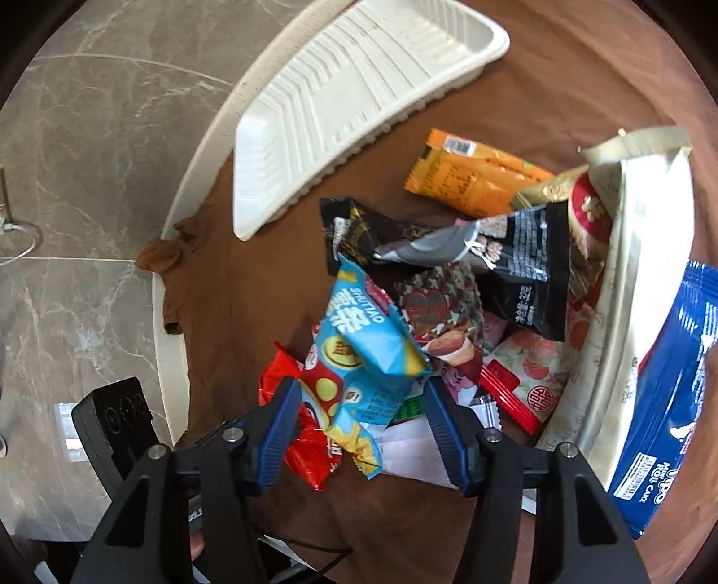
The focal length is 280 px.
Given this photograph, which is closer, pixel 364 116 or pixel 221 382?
pixel 364 116

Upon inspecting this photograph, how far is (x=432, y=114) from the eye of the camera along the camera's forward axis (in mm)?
146

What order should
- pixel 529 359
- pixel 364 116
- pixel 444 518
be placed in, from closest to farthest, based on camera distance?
pixel 529 359 < pixel 444 518 < pixel 364 116

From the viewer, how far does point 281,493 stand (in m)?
0.260

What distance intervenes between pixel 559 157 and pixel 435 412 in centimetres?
14.3

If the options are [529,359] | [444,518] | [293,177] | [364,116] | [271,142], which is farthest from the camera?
[271,142]

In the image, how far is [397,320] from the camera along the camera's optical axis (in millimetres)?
117

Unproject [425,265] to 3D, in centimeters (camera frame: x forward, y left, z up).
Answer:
(12.0, -2.9, 2.0)

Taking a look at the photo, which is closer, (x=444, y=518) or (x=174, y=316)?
(x=444, y=518)

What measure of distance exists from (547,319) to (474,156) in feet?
0.314

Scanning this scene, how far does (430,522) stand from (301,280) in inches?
8.50

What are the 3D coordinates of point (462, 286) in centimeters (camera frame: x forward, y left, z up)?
(10.3, -4.0, 0.9)

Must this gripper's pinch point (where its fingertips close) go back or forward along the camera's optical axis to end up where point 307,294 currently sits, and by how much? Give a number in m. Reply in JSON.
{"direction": "forward", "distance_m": 0.089}

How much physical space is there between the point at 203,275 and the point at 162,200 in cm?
16.2

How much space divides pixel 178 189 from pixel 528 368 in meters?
0.496

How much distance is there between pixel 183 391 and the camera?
0.453 meters

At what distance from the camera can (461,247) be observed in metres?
0.106

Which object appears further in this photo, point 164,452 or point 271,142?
point 271,142

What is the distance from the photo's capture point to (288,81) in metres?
0.222

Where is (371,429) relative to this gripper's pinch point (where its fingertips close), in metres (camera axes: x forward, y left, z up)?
(0.003, -0.005, -0.026)

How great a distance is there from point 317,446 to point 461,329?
0.420ft

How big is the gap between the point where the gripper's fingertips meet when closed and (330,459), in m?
0.080

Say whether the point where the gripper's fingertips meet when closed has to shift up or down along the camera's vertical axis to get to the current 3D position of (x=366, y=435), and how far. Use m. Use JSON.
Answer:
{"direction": "down", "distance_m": 0.028}

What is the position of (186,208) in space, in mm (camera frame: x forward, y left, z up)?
(379, 296, 172)

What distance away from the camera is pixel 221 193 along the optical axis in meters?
0.338

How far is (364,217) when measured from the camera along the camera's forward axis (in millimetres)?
154

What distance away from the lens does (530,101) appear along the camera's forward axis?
0.104 meters
